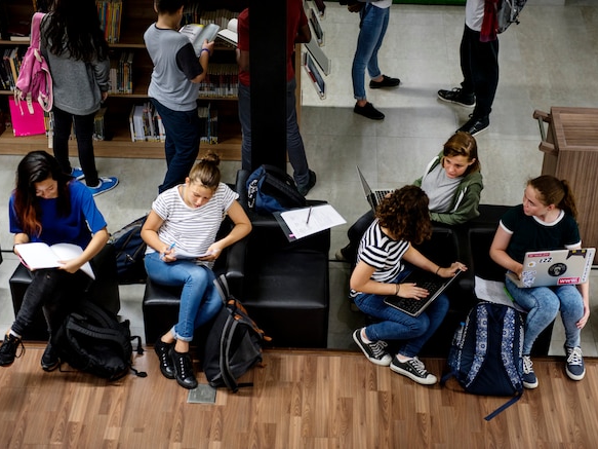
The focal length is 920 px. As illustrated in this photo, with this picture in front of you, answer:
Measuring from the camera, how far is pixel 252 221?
5254mm

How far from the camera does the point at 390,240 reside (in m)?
4.70

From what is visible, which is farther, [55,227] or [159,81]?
[159,81]

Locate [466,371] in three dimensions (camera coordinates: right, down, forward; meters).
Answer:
(0.90, 0.79, 4.92)

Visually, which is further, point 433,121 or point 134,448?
point 433,121

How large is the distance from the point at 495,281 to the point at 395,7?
178 inches

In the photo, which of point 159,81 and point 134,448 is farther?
point 159,81

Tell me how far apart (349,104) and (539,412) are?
3.49 meters

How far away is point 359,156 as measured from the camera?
700 cm

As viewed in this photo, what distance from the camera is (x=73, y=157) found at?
22.8ft

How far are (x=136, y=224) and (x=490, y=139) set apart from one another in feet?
10.1

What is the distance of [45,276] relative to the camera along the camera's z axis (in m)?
4.83

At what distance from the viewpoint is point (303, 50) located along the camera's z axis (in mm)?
5945

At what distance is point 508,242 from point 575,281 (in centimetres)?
41

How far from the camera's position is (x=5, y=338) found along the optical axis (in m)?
4.87

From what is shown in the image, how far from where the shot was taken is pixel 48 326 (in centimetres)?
501

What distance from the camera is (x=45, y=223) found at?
4.94m

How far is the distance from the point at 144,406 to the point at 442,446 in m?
1.57

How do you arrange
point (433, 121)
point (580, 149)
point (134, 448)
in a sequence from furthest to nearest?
1. point (433, 121)
2. point (580, 149)
3. point (134, 448)

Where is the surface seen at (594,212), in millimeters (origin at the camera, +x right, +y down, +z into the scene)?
(1831, -76, 5683)

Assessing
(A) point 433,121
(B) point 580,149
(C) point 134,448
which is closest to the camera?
(C) point 134,448

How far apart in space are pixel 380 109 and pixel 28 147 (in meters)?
2.81

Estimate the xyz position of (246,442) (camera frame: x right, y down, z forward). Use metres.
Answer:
(-0.27, 1.11, 4.67)
